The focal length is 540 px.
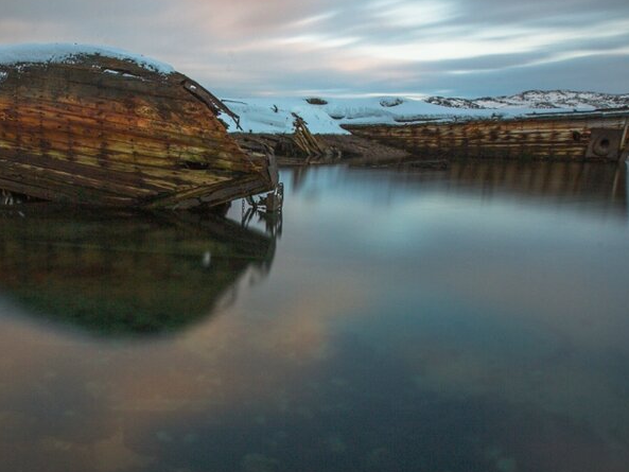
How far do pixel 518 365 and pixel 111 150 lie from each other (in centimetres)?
972

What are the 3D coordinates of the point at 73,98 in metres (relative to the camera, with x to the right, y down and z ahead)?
(-5.49, -3.11, 11.86)

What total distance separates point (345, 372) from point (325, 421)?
36.9 inches

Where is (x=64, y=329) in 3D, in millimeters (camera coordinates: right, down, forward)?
(-2677, 993, 5334)

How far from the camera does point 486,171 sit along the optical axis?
3111 cm

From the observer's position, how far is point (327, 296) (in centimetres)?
737

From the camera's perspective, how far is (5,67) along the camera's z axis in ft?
40.1

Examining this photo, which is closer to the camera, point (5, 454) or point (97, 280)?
point (5, 454)

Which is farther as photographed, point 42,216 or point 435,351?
point 42,216

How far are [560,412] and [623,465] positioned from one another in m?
0.68

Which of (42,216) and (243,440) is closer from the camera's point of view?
(243,440)

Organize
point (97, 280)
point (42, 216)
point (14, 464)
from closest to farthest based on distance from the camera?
point (14, 464) → point (97, 280) → point (42, 216)

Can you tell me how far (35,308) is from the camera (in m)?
5.88

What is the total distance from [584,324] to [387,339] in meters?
2.57

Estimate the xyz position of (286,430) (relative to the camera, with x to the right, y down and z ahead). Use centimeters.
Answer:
(-22, 144, 388)

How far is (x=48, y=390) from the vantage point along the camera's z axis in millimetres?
4041

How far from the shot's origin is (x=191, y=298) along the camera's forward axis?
6.81 metres

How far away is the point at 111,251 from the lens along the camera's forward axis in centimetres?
886

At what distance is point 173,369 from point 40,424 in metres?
1.34

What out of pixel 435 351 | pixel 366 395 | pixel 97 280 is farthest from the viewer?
pixel 97 280

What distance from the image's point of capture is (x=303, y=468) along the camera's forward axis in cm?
344

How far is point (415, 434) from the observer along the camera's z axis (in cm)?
402

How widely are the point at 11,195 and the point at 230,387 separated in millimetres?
11305
